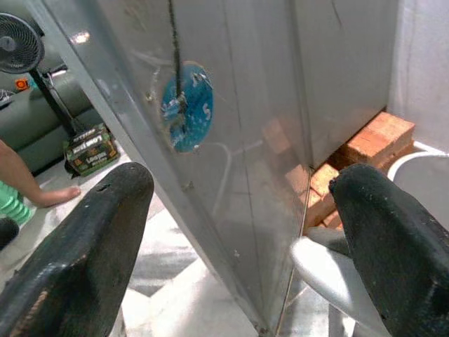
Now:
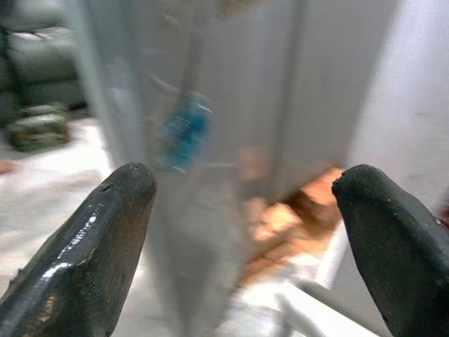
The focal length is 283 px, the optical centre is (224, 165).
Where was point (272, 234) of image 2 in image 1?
[324, 198]
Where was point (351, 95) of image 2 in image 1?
[377, 27]
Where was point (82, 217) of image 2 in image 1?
on the gripper
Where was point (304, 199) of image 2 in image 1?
[354, 154]
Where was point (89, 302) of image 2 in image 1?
on the gripper
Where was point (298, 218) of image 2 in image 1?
hidden
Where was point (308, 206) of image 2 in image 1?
[359, 160]
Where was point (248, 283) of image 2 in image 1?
hidden
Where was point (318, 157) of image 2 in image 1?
[357, 106]
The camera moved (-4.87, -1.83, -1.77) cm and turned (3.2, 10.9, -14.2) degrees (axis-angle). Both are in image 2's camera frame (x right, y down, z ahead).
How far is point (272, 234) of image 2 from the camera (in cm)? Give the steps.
Same point in image 1: (324, 198)
Lens distortion: small
With the camera's turn undone = (324, 198) rotated by (-3.2, -10.9, 14.2) degrees = (255, 229)
Shift in x = 255 − 272 = -17 px
Pixels from centre = 255 − 224 = 31 px
Depth = (focal length × move right − pixels from centre × move ahead) / shift = (283 × (-4.87) − 31 × (-1.77)) / (-17) = (-1378.21 − (-54.87)) / (-17) = -1323.34 / (-17) = 77.8 cm
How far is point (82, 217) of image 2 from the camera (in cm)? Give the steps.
Same point in image 1: it moves with the camera, so can't triangulate
Depth by eye ≈ 6.5 cm
